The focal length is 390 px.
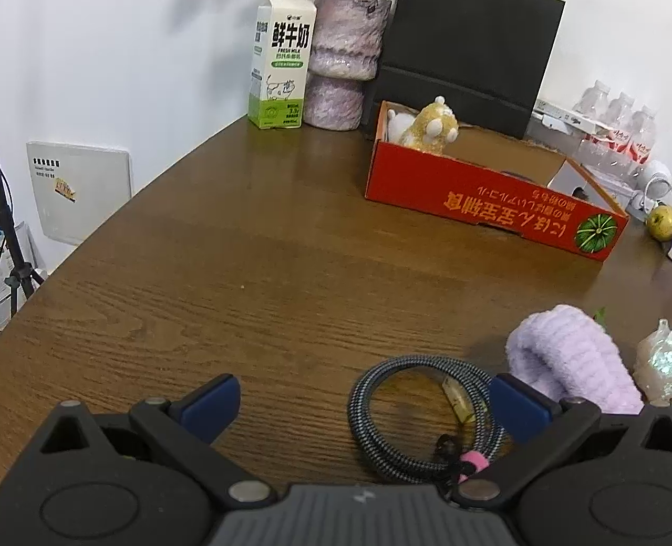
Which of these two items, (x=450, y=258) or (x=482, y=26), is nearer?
(x=450, y=258)

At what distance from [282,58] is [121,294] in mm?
435

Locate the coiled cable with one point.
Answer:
(420, 418)

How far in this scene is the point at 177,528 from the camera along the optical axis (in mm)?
47

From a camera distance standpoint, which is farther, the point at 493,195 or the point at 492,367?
the point at 493,195

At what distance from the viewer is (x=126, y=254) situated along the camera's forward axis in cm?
29.6

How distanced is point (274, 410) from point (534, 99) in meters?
0.585

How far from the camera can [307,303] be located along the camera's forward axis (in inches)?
11.17

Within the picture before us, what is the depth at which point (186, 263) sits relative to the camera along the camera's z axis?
299mm

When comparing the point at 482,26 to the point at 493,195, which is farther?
the point at 482,26

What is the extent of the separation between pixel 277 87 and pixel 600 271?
52.5 cm

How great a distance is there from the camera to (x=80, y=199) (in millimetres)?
922

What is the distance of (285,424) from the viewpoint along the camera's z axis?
20.2 centimetres

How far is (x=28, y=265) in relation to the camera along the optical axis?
61.4 cm

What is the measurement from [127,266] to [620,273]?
55.1 centimetres

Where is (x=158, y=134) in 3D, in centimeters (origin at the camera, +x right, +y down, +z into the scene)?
(-41.0, -31.7, 79.5)

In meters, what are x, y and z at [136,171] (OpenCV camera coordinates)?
(-0.496, -0.251, 0.859)

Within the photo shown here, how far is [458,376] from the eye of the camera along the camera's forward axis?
0.722 ft
